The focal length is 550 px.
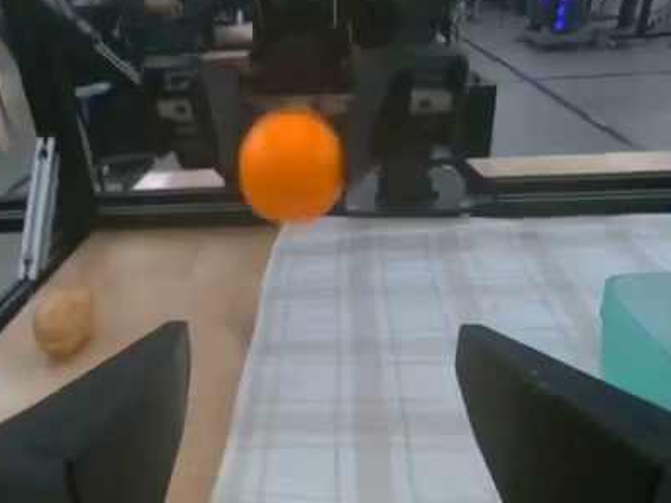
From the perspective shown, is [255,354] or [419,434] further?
[255,354]

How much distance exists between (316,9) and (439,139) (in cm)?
10.2

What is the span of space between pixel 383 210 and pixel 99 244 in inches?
12.01

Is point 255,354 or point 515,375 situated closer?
point 515,375

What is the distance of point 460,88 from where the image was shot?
31.2 centimetres

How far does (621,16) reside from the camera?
206.49 inches

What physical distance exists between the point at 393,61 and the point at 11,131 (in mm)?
3958

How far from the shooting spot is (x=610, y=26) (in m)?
5.28

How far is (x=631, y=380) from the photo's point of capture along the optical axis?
1.030 feet

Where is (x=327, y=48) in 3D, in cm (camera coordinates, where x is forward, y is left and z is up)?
(31.4, 0.5, 11.5)

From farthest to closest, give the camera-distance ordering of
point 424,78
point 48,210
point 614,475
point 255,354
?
point 48,210
point 255,354
point 424,78
point 614,475

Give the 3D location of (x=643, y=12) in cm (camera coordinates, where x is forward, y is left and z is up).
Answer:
(520.0, -271.7, 212.4)

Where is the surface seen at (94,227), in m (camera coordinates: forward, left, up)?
(0.595, 0.273, 0.027)

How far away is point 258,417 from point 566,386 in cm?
28.0

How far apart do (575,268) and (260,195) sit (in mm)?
326

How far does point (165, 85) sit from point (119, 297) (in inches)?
9.13

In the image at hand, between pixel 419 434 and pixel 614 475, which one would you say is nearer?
pixel 614 475

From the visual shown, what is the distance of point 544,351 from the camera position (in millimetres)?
388

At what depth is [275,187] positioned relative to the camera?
0.846ft

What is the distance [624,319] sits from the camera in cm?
31.3

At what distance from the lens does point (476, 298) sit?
1.467 ft

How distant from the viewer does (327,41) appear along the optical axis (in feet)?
1.03

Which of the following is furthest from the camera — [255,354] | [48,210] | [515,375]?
[48,210]
